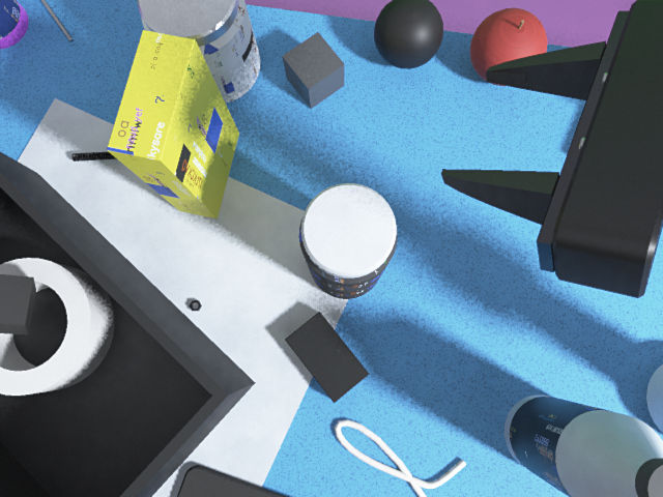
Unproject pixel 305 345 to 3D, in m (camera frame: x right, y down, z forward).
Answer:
(-0.023, 0.086, 0.470)

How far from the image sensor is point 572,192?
7.55 inches

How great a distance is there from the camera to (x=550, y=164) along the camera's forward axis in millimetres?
520

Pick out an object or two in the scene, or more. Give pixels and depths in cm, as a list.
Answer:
- box (326, 356): 46.7 cm
- block (314, 69): 49.6 cm

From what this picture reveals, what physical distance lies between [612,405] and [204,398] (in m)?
0.370

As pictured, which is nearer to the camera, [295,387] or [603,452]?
[603,452]

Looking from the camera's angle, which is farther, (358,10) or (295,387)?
(358,10)

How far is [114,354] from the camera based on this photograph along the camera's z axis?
0.488 meters

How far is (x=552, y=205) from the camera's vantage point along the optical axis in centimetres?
20.2

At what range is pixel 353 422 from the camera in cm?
47.4

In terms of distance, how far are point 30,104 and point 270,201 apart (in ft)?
0.883

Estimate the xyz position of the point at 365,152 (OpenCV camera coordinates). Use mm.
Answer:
(33, -95, 525)

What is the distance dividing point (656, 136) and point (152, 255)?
43.2 cm

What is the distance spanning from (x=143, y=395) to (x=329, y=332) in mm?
180

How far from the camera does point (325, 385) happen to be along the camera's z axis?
463 mm

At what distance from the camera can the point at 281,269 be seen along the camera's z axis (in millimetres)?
503

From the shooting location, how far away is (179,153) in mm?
381
